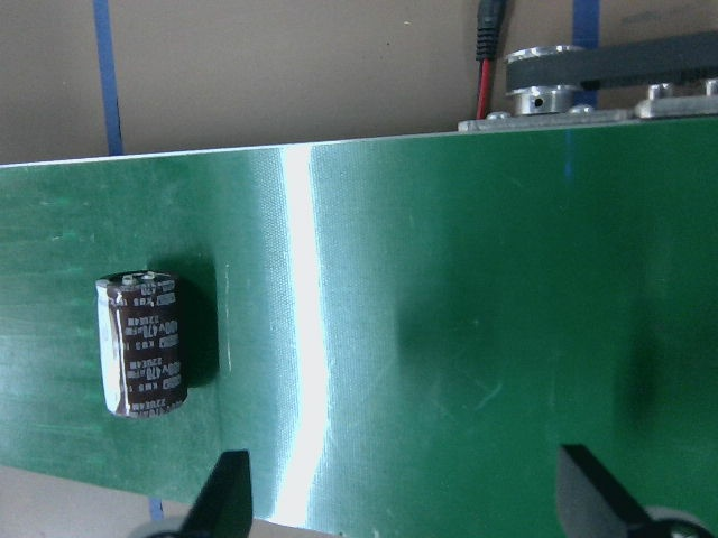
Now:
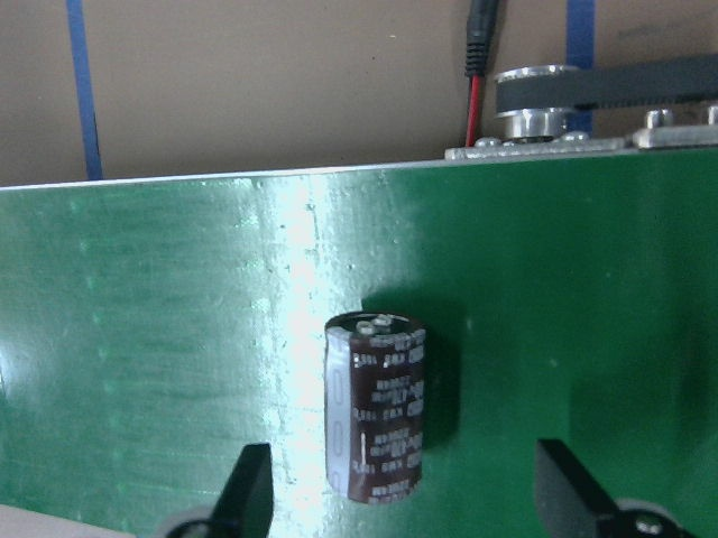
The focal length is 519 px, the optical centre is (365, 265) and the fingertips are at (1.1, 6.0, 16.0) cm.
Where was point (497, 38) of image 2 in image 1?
[506, 25]
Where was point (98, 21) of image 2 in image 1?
[122, 11]
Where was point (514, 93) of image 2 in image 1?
[524, 71]
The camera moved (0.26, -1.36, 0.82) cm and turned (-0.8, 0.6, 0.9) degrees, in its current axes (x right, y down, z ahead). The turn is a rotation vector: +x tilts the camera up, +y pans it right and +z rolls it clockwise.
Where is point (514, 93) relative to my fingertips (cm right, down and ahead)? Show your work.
Match in image 1: (524, 71)
Lens distortion: small
Corrected for the turn = (524, 71) rotated by (0.8, -0.6, -0.9) degrees = (516, 61)
Disparity in y = 61 - 93 = -32 px
Pixels from centre = 61 - 265 = -204 px
Depth = (focal length * move down - pixels from centre * move ahead) / disparity = (519 * (-1.36) - (-204) * 0.82) / (-32) = (-705.84 - (-167.28)) / (-32) = -538.56 / (-32) = 16.8 cm
Right of the camera = (x - centre x) * depth / focal length = (514 - 365) * 16.8 / 519 = 4.8 cm
Down from the camera = (y - centre y) * depth / focal length = (93 - 265) * 16.8 / 519 = -5.6 cm
Offset = (right, down, depth) - fingertips = (4.8, -5.6, 16.8) - (1.1, 6.0, 16.0) = (3.7, -11.6, 0.8) cm
Between the fingers? no
